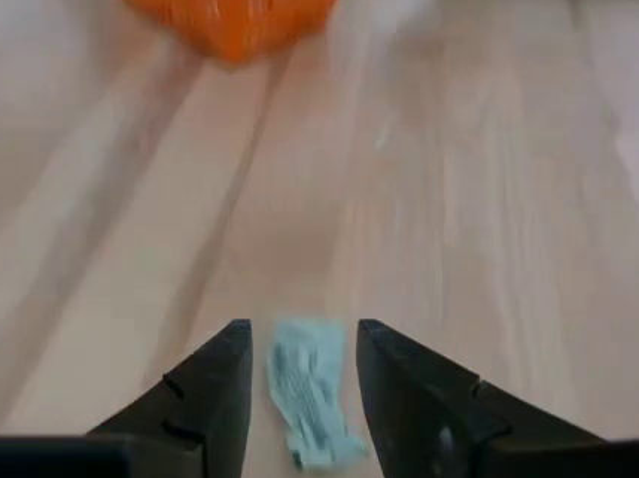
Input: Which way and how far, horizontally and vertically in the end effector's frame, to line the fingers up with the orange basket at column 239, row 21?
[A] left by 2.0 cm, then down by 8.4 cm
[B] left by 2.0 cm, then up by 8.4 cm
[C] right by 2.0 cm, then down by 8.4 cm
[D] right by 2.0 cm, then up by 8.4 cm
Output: [B]
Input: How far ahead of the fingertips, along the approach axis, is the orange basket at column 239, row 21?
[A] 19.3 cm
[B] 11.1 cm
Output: [A]
